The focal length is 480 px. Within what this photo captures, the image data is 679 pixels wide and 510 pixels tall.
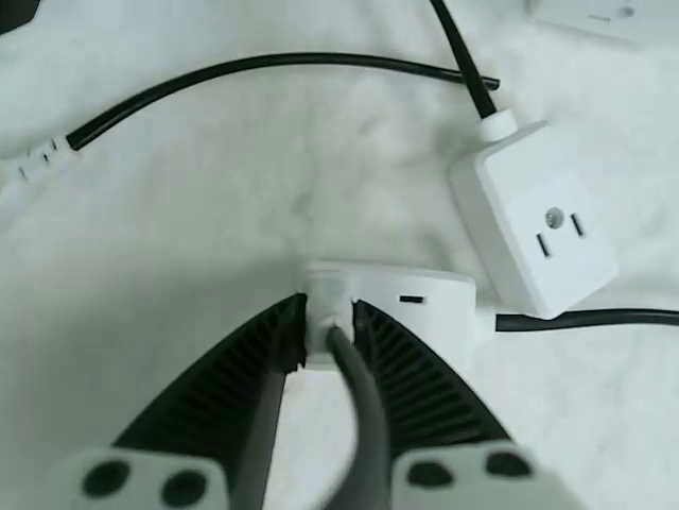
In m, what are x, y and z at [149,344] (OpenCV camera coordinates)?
(-0.059, 0.026, 0.142)

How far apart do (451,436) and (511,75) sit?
114 mm

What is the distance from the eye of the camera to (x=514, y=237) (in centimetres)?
14.2

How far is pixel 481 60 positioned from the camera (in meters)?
0.151

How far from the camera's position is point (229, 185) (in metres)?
0.144

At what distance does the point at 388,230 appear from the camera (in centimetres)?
14.9

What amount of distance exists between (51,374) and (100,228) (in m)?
0.044

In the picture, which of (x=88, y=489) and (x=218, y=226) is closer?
(x=88, y=489)

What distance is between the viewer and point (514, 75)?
0.496 ft

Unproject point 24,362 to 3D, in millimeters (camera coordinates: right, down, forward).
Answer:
(-94, 31, 139)

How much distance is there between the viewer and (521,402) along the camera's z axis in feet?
0.496

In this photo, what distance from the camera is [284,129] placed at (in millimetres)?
145

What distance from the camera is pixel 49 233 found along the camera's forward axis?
0.140 m

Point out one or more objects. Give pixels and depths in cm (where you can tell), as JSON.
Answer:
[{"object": "white outlet socket", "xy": [536, 230], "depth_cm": 14.3}, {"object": "white two-prong plug", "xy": [329, 306]}]

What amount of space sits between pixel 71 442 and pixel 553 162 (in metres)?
0.164

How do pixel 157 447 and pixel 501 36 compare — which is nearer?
pixel 157 447

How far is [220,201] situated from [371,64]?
0.062 meters
